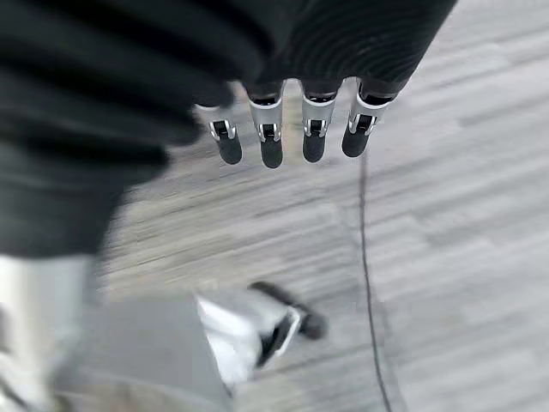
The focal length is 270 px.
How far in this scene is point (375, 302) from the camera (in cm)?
54.9

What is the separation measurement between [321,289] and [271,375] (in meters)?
0.195

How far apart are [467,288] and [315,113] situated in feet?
1.917

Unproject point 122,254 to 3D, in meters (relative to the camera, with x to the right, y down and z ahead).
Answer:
(-0.324, 0.085, 0.631)

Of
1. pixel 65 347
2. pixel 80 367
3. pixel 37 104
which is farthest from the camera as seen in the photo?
pixel 80 367

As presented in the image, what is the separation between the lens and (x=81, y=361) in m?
0.238

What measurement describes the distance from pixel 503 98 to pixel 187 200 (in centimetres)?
79.5

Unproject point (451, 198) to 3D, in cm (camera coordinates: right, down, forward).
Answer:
(41.6, -4.2, 59.3)

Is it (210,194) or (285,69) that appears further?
(210,194)

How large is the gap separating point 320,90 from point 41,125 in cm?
9.4

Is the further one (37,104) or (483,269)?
(483,269)

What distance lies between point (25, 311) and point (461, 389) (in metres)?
0.667

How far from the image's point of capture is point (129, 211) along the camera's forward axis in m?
0.659

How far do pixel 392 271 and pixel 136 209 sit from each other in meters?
0.596

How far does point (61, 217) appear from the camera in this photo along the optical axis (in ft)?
0.336

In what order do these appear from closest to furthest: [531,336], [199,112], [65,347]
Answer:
[199,112] < [65,347] < [531,336]

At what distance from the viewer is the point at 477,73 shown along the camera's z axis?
66.5 cm

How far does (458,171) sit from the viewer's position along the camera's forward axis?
0.607 meters

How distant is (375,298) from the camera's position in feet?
1.807

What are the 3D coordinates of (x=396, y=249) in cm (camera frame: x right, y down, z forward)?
(28.6, 6.7, 57.3)

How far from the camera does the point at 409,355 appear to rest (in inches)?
20.43

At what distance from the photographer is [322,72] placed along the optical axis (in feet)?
0.228

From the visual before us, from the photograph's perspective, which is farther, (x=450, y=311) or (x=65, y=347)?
(x=450, y=311)
